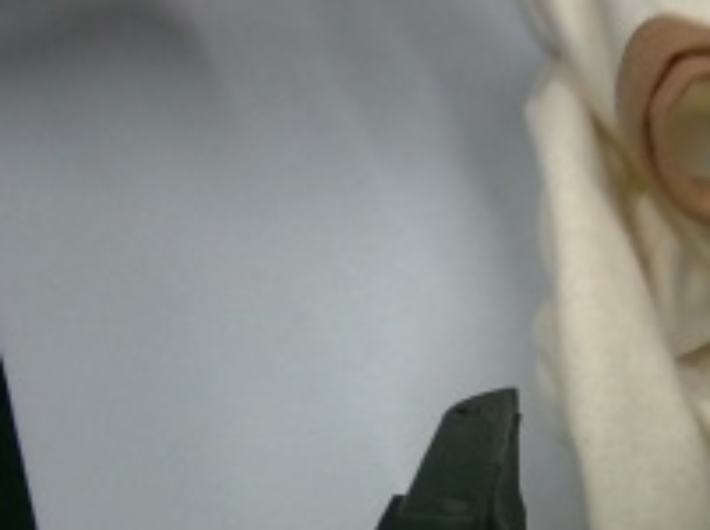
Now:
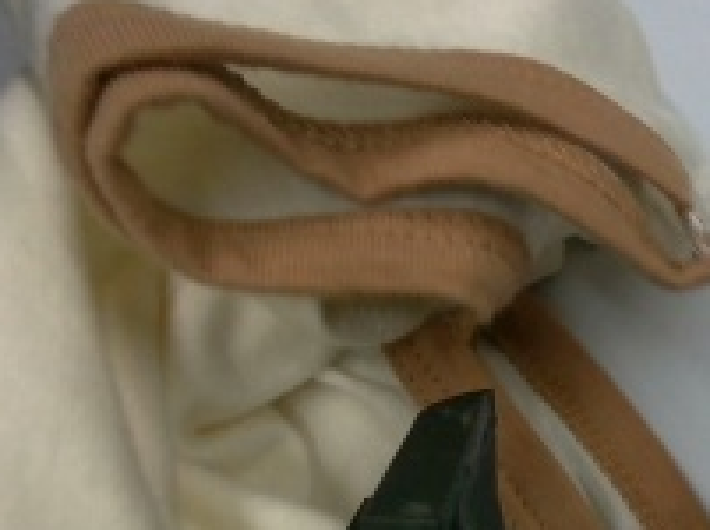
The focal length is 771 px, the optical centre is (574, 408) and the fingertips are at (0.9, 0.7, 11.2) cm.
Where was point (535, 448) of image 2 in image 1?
out of view
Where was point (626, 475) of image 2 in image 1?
out of view
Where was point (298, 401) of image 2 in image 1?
[700, 359]
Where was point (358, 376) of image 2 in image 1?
out of view
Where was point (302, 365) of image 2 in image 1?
out of view
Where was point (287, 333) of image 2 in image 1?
out of view
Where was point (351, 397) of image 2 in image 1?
out of view
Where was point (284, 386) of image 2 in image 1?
[704, 339]
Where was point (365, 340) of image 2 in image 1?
out of view
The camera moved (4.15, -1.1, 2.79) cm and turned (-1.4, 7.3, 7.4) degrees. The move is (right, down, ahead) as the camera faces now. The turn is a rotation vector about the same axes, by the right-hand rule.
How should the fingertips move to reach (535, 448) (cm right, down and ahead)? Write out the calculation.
Match in image 1: out of view, so can't triangulate
Depth ≈ 10.9 cm
Right of the camera = (x - centre x) × depth / focal length = (535 - 574) × 10.9 / 771 = -0.6 cm
Down from the camera = (y - centre y) × depth / focal length = (448 - 408) × 10.9 / 771 = 0.6 cm
From the fingertips = (right, down, depth) - fingertips = (-0.6, 0.6, 10.9) - (0.9, 0.7, 11.2) = (-1.5, -0.1, -0.3) cm
Is that point where the fingertips would close? yes
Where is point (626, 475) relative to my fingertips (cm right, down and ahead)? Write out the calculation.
Match in image 1: out of view, so can't triangulate
Depth ≈ 10.7 cm
Right of the camera = (x - centre x) × depth / focal length = (626 - 574) × 10.7 / 771 = 0.7 cm
Down from the camera = (y - centre y) × depth / focal length = (475 - 408) × 10.7 / 771 = 0.9 cm
From the fingertips = (right, down, depth) - fingertips = (0.7, 0.9, 10.7) - (0.9, 0.7, 11.2) = (-0.2, 0.2, -0.5) cm
Is that point where the fingertips would close? yes
